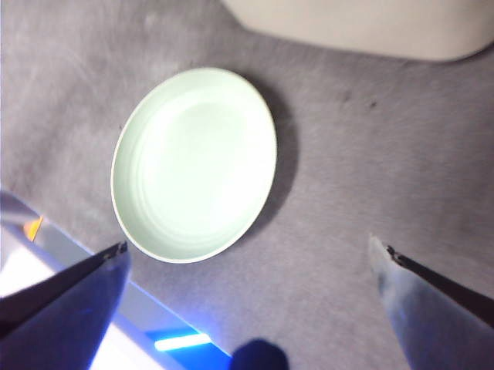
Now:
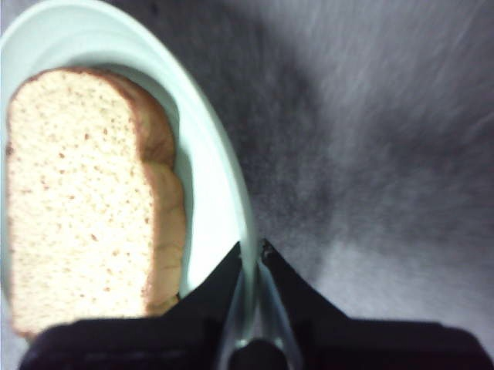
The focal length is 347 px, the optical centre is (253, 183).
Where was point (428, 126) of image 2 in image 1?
out of view
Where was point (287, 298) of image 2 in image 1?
on the gripper
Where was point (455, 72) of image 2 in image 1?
out of view
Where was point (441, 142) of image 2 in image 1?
out of view
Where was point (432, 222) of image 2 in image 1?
out of view
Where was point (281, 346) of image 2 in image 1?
on the gripper
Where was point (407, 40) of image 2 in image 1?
out of view
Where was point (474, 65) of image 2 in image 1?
out of view
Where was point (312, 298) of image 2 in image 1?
on the gripper
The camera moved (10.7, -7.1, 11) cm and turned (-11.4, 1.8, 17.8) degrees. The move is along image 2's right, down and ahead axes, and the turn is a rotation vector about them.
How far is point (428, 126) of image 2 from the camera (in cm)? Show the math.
In image 1: out of view, so can't triangulate
Depth by eye ≈ 12.6 cm
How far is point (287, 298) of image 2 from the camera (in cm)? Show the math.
In image 1: it moves with the camera, so can't triangulate
Depth by eye ≈ 8.9 cm
